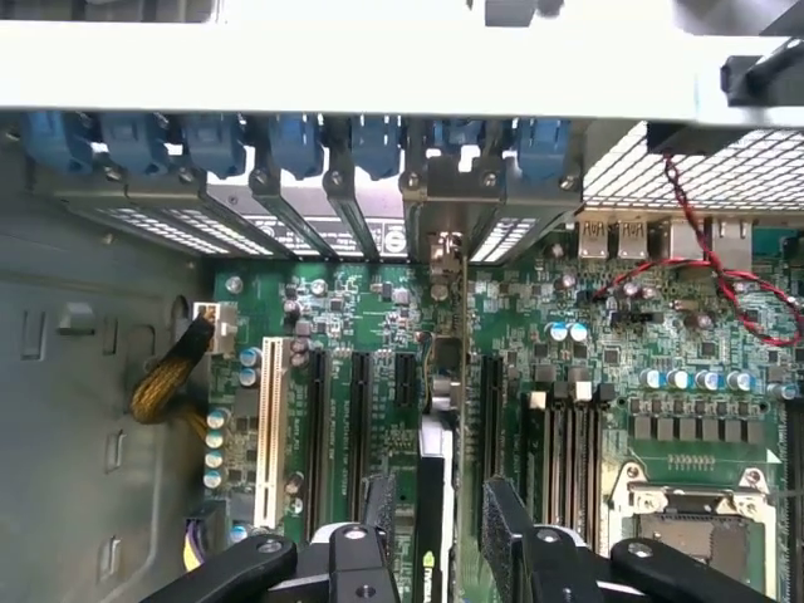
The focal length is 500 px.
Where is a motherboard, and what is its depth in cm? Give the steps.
Pixel: (630, 408)
Opposite edges: (207, 418), (787, 418)
Apparent span = 787 - 207 = 580 px
Physical span ≈ 27.4 cm
Distance from the camera = focal length × physical span / apparent span = 500 × 27.4 / 580 = 23.6 cm
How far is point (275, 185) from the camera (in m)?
0.13
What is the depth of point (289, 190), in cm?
14.0
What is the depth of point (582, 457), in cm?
23.1
